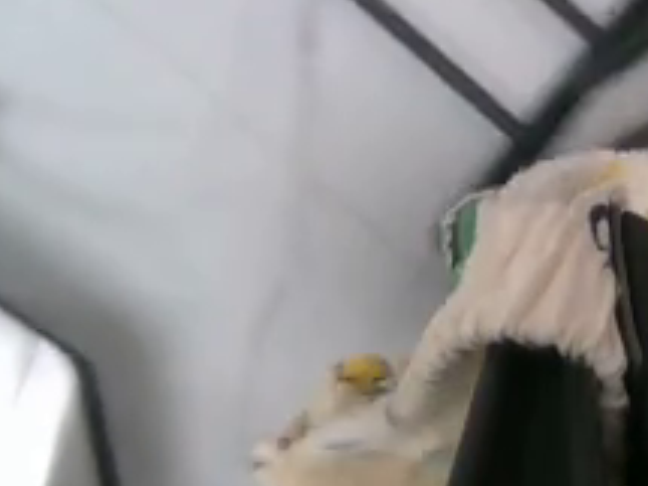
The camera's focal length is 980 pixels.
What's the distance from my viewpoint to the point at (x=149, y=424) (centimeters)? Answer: 85.1
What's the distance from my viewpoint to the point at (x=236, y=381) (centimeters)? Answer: 86.7
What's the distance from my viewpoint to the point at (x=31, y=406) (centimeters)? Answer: 60.1
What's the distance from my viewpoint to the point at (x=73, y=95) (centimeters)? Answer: 88.2
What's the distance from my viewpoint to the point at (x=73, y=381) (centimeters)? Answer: 61.2
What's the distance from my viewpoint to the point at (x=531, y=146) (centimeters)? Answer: 92.6
